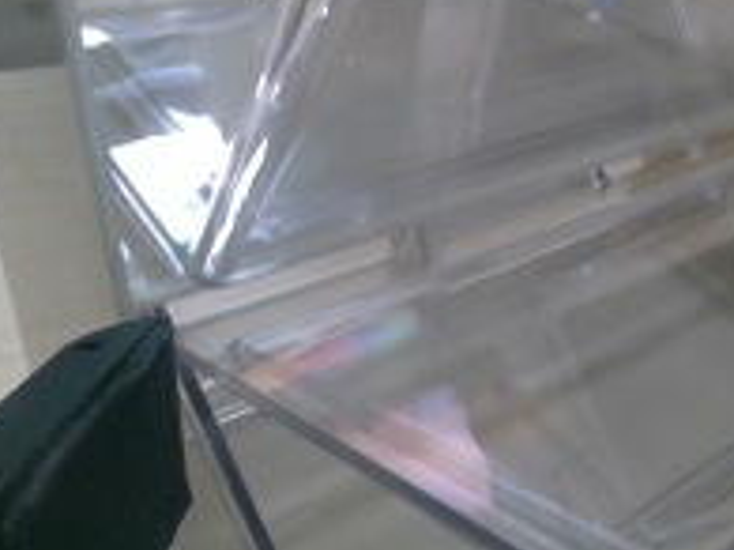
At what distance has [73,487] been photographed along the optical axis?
72 mm

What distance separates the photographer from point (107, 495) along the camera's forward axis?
78mm

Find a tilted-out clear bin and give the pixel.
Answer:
[592,423]

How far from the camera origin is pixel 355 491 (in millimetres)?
239

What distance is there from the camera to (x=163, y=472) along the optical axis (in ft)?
0.300

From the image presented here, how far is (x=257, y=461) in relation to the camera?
24.5 centimetres

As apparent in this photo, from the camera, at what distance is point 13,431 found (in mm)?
73

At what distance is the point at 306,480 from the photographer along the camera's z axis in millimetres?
241

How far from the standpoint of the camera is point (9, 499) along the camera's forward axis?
0.065 m
